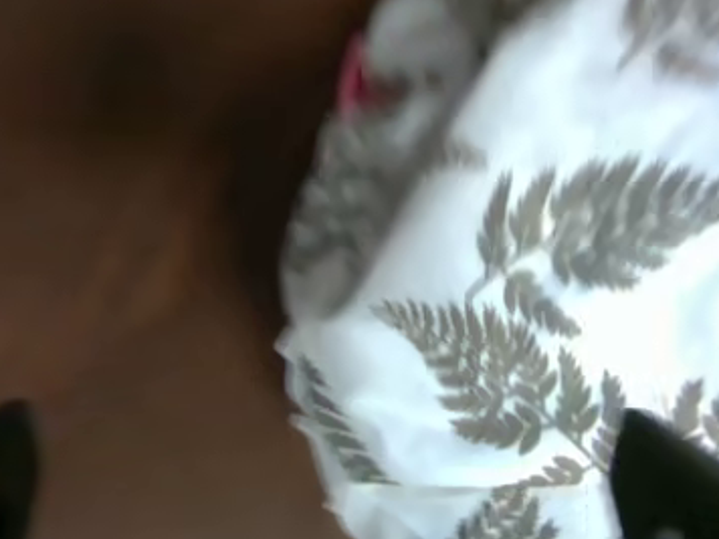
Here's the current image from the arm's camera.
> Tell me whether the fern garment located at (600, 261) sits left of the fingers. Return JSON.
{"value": false}
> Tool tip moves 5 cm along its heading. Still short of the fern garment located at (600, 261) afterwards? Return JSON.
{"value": true}
